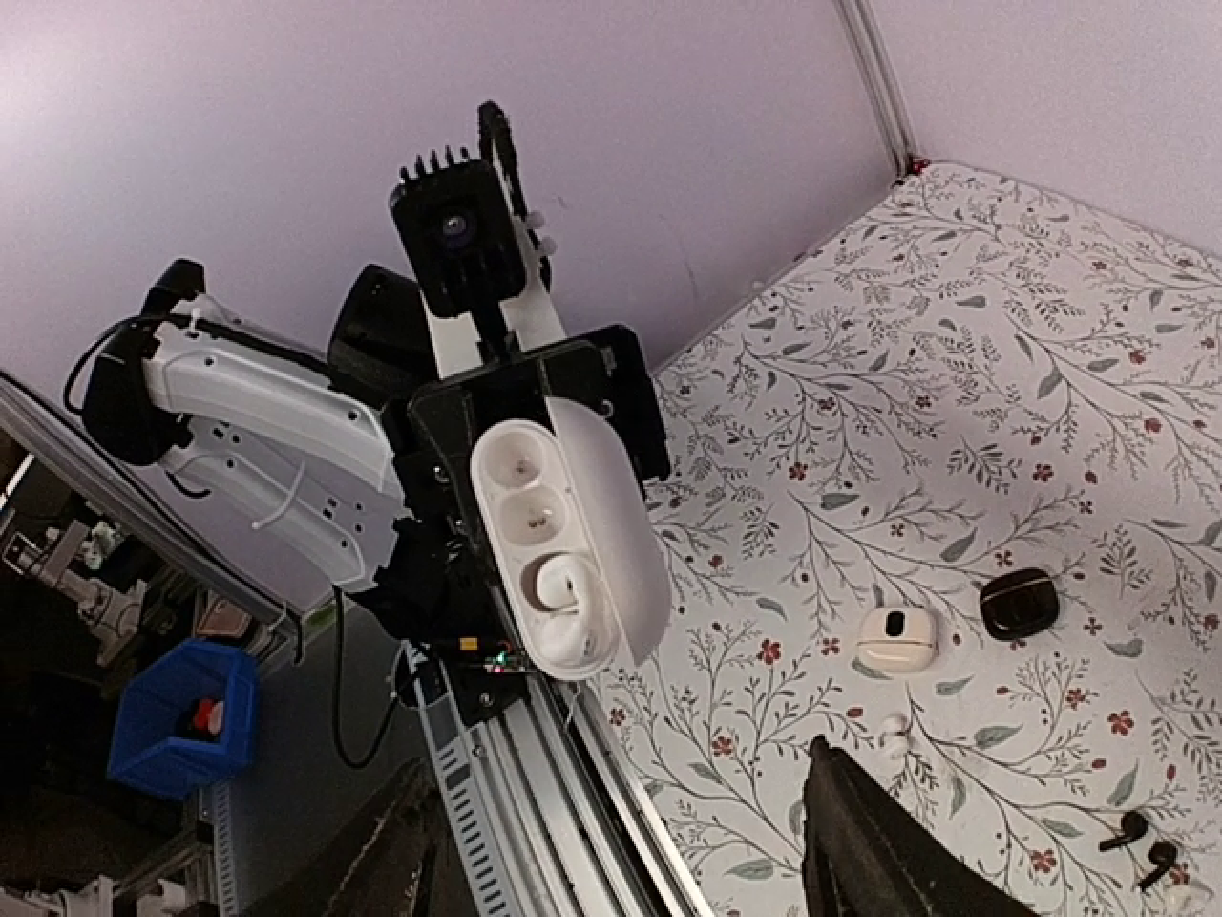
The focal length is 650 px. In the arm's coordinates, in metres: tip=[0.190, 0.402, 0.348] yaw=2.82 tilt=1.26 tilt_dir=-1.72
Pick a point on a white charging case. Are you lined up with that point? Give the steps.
White charging case: pixel (558, 491)
Where the gripper would land if it went straight down: (894, 888)
Gap right in the picture ~ -0.019 m
Gap up in the picture ~ 0.077 m
Picture right, in the arm's axes = (cos(yaw), sin(yaw)) = (cos(2.82), sin(2.82)) = (-0.949, 0.316)
Picture up, in the arm's axes = (-sin(yaw), cos(yaw)) = (-0.316, -0.949)
Move = gap right * picture right + gap up * picture up = -0.019 * (-0.949, 0.316) + 0.077 * (-0.316, -0.949) = (-0.006, -0.079) m
New position = tip + move = (0.190, 0.402) + (-0.006, -0.079) = (0.184, 0.323) m
Length of the move = sqrt((-0.006)**2 + (-0.079)**2) = 0.079 m
Lined up (within 0.02 m)? 0.079 >= 0.02, so no
